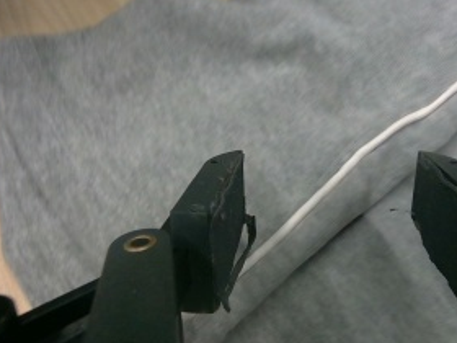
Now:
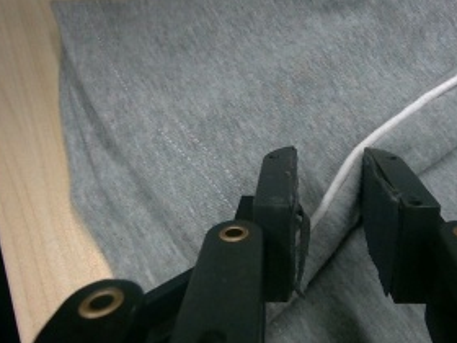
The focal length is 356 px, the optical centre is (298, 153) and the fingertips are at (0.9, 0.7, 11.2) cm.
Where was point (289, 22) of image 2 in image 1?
[224, 68]
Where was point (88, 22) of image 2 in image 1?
[20, 62]
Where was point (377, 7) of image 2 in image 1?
[306, 57]
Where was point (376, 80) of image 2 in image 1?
[305, 126]
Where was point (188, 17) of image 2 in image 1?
[125, 59]
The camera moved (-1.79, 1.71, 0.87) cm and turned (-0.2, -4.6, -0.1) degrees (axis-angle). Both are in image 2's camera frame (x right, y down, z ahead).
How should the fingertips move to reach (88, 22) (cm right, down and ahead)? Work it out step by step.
Match in image 1: (20, 62)
Lens distortion: small
Without the rotation = (20, 62) rotated by (0.2, 4.6, 0.1) degrees = (63, 65)
Parallax in y = 65 - 22 = 43 px
Pixels from centre = 65 - 153 = -88 px
Depth = (focal length * move down - pixels from centre * move ahead) / parallax = (356 * 1.71 - (-88) * 0.87) / 43 = (608.76 - (-76.56)) / 43 = 685.32 / 43 = 15.9 cm
Right of the camera = (x - centre x) * depth / focal length = (88 - 298) * 15.9 / 356 = -9.4 cm
Down from the camera = (y - centre y) * depth / focal length = (22 - 153) * 15.9 / 356 = -5.9 cm
From the fingertips = (right, down, depth) - fingertips = (-9.4, -5.9, 15.9) - (0.9, 0.7, 11.2) = (-10.3, -6.6, 4.7) cm
Is that point where the fingertips would close? no
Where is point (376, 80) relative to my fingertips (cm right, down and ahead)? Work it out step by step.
Match in image 1: (305, 126)
Lens distortion: small
Without the rotation = (305, 126) rotated by (0.2, 4.6, 0.1) degrees = (334, 125)
Parallax in y = 125 - 80 = 45 px
Pixels from centre = 125 - 153 = -28 px
Depth = (focal length * move down - pixels from centre * move ahead) / parallax = (356 * 1.71 - (-28) * 0.87) / 45 = (608.76 - (-24.36)) / 45 = 633.12 / 45 = 14.1 cm
Right of the camera = (x - centre x) * depth / focal length = (376 - 298) * 14.1 / 356 = 3.1 cm
Down from the camera = (y - centre y) * depth / focal length = (80 - 153) * 14.1 / 356 = -2.9 cm
From the fingertips = (right, down, depth) - fingertips = (3.1, -2.9, 14.1) - (0.9, 0.7, 11.2) = (2.2, -3.6, 2.9) cm
Is that point where the fingertips would close? no
